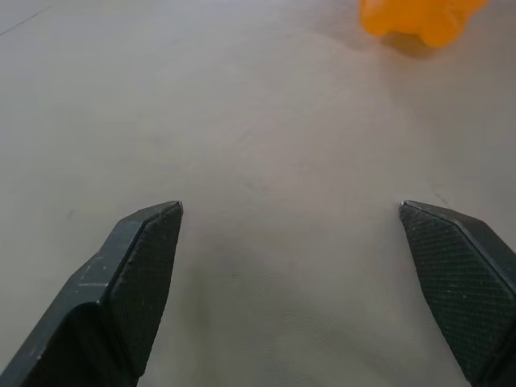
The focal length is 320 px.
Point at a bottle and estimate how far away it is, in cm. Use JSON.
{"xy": [414, 17], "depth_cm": 11.6}
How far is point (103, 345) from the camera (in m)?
0.060
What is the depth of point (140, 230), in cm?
7.2
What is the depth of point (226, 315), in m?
0.093
